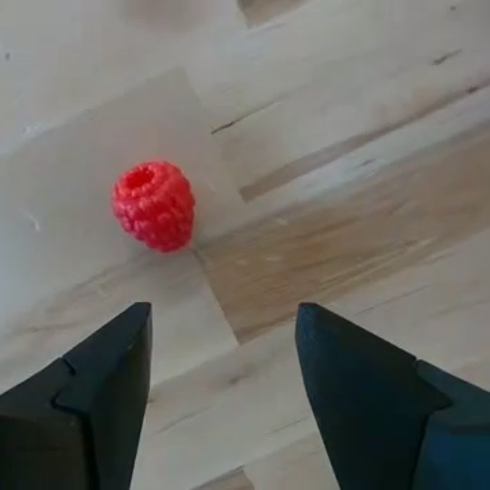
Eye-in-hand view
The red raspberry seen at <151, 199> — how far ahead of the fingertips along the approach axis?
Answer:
Approximately 2.2 centimeters.
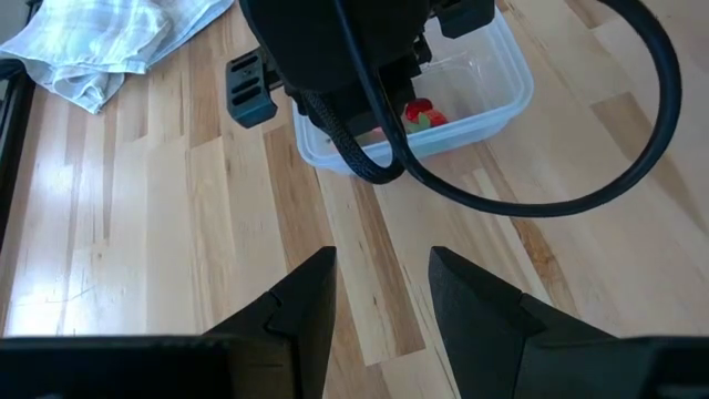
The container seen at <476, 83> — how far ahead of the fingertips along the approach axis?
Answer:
Approximately 22.9 centimeters.
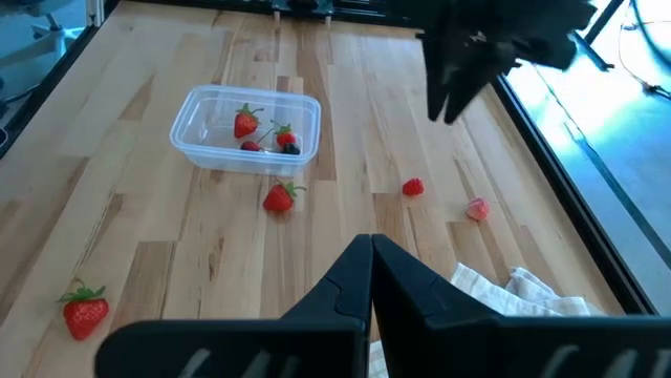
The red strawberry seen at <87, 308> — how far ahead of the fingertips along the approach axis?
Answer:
Approximately 15.1 centimeters.
